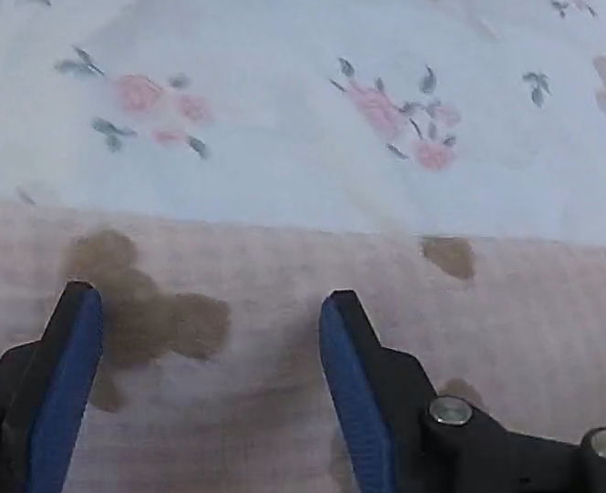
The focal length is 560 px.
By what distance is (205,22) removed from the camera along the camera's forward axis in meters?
0.198

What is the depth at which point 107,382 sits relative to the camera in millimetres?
121

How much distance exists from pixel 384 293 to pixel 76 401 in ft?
0.272

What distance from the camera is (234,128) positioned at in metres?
0.186

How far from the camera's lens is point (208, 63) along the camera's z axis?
192mm

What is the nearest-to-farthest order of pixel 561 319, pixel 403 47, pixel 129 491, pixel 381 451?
pixel 381 451 < pixel 129 491 < pixel 561 319 < pixel 403 47

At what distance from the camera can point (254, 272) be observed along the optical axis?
5.46 inches

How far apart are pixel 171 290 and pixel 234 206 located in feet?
0.165

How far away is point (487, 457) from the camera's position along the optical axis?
0.076m

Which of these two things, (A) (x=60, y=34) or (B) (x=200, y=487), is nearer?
(B) (x=200, y=487)

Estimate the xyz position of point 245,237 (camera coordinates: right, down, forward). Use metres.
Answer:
(-0.015, -0.002, 0.142)

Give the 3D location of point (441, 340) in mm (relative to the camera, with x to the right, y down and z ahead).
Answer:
(38, 26, 147)

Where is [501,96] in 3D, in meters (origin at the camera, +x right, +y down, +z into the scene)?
(0.087, -0.061, 0.224)

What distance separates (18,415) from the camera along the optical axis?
7.6 cm

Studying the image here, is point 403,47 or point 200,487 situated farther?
point 403,47

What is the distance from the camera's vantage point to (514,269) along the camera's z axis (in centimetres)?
16.2

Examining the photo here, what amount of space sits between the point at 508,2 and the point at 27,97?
0.232m

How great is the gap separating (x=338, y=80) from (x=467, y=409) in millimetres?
152

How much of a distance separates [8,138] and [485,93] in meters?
0.186

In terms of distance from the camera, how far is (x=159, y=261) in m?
0.133

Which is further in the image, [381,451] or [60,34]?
[60,34]

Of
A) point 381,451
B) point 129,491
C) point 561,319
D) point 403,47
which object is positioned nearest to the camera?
point 381,451
